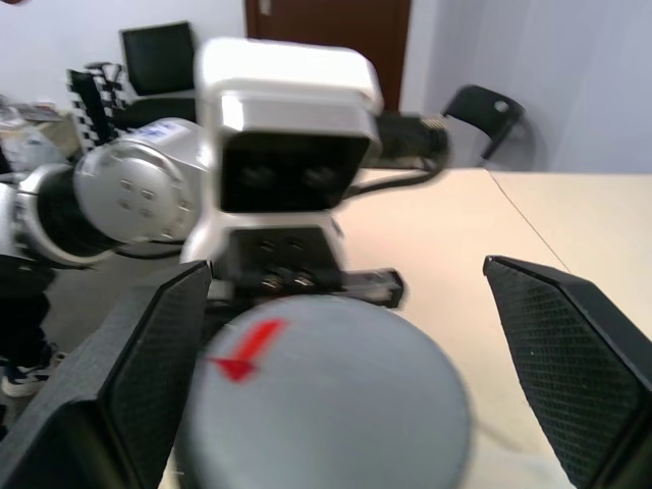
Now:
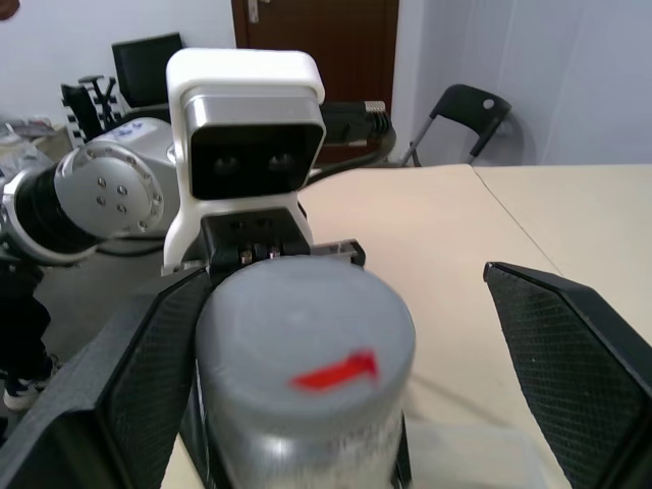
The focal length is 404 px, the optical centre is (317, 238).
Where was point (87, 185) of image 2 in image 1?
[111, 187]
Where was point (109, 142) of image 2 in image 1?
[137, 142]
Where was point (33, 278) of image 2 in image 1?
[43, 278]
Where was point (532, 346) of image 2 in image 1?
on the gripper
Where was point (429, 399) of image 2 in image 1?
hidden
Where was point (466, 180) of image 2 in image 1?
[482, 187]
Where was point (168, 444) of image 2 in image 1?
on the gripper
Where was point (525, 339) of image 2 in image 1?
on the gripper
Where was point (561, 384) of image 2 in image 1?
on the gripper
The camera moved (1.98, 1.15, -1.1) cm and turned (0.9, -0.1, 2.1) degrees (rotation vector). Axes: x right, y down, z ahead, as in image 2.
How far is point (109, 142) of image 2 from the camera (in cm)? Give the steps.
Match in image 1: (137, 142)
Lens distortion: small
With the camera's turn undone = (137, 142) rotated by (-0.9, 0.1, -2.1) degrees = (135, 155)
Disparity in x = 135 - 109 = 26 px
Pixels from centre = 135 - 317 = -182 px
Depth = (focal length * move right - pixels from centre * move ahead) / disparity = (404 * 1.98 - (-182) * (-1.1)) / 26 = (799.92 - 200.2) / 26 = 599.72 / 26 = 23.1 cm
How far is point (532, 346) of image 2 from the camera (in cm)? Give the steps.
Match in image 1: it moves with the camera, so can't triangulate
Depth ≈ 8.1 cm
